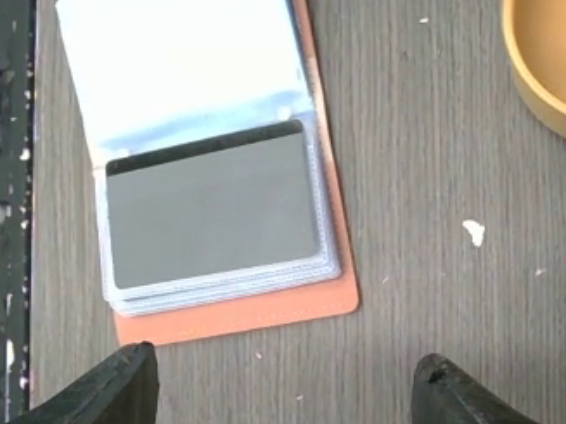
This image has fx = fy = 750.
Let me know whether the spot at pixel 398,341 is farther from the camera than 0.1 m.
=> Yes.
Is it the case that the spot at pixel 300,397 is closer to the camera than the spot at pixel 45,99?
=> Yes.
What's the range from the camera to the spot at pixel 520,307?
=> 0.268 m.
Give an estimate of the distance between the spot at pixel 291,120 and the spot at pixel 300,397.
=> 0.107 m.
Compute the depth of the spot at pixel 291,120 in camera coordinates.
=> 0.290 m.
Give me the depth of the spot at pixel 563,414.
=> 0.259 m.
From the viewpoint of this shot, is the spot at pixel 397,6 under 0.6 m away?
=> Yes.
